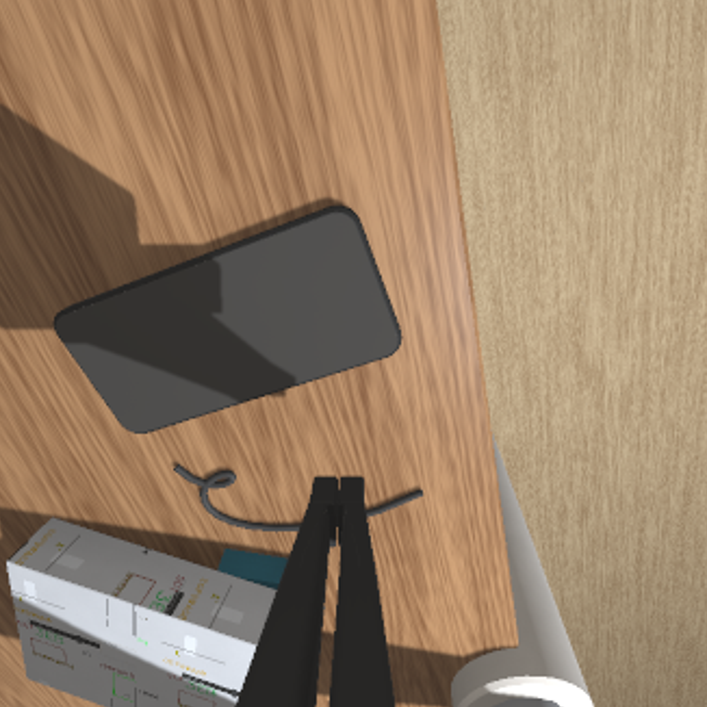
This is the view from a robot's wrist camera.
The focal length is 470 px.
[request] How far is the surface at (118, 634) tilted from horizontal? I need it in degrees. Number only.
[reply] 10
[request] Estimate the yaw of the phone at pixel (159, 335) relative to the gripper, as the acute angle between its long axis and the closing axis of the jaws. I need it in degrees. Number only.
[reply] 20
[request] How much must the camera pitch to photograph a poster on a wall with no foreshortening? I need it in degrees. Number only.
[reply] 63
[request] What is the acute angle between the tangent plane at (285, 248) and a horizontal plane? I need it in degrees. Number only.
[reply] 0
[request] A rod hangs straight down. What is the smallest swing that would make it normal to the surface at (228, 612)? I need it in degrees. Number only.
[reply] 90
